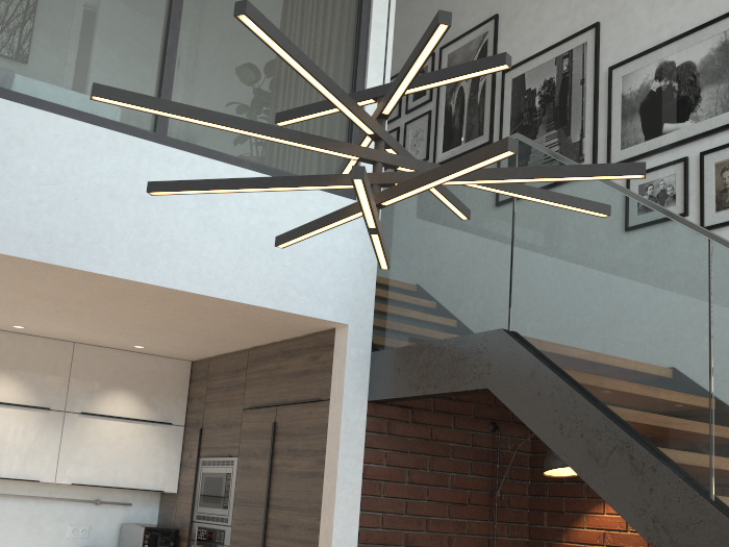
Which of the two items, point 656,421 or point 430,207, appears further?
point 430,207

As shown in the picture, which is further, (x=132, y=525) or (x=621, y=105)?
(x=132, y=525)

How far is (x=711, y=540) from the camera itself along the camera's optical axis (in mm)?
3081

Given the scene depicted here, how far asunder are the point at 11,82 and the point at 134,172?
0.67 metres

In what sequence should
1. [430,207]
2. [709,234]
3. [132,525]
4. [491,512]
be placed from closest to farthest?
[709,234] → [430,207] → [491,512] → [132,525]

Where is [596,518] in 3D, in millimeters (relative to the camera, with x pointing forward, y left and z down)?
(5031, -1269, 1342)

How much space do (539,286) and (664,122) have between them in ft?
5.50

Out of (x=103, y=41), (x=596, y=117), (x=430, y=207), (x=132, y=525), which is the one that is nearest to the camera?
(x=103, y=41)

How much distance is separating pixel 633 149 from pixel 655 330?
6.88 ft

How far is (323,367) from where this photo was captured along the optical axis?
511cm

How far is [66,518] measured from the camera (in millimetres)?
6268

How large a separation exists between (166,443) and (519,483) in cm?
252

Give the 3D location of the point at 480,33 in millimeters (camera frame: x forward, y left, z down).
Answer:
(6826, -842, -1737)

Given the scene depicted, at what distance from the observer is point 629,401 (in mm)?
3547

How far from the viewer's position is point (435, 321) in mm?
4671

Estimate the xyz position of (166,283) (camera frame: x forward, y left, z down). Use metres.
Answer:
(4.42, 0.95, 0.05)

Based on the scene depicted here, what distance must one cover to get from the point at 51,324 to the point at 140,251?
5.13 feet

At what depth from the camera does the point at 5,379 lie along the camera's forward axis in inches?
233

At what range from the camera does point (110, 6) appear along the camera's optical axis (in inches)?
180

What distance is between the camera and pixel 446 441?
5.21 meters

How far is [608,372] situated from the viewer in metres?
3.66

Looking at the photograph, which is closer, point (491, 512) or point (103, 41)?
point (103, 41)

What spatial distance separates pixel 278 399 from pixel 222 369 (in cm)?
88
